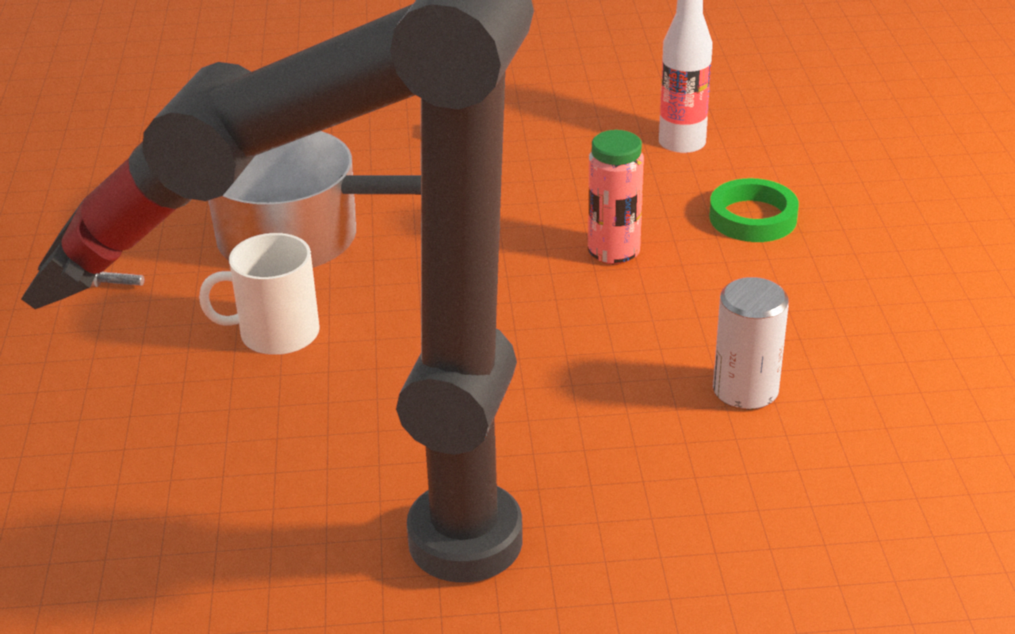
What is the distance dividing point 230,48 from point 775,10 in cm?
80.0

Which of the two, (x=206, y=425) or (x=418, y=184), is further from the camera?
(x=418, y=184)

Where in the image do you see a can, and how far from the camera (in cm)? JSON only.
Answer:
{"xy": [750, 342], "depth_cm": 147.4}

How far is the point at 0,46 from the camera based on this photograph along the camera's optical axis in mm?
2209

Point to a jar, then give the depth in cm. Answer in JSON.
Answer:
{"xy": [614, 196], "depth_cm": 167.6}

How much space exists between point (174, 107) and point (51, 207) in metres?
0.750

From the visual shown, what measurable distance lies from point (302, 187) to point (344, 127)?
0.174m

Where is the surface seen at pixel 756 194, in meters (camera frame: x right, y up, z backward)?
(0.299, 0.147, -1.832)

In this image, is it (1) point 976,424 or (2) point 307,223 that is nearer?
(1) point 976,424

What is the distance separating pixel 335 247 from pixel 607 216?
0.316m

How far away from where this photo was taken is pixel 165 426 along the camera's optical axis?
1526mm

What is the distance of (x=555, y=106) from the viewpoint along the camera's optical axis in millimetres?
2034

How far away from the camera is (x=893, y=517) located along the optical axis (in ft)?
4.603

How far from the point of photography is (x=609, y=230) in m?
1.703

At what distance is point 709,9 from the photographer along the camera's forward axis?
7.409 ft

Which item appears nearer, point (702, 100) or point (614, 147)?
point (614, 147)

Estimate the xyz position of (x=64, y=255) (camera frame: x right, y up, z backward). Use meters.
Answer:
(-0.372, 0.052, -1.279)

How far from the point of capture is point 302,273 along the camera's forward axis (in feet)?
5.176

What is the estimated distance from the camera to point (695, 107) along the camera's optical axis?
74.63 inches
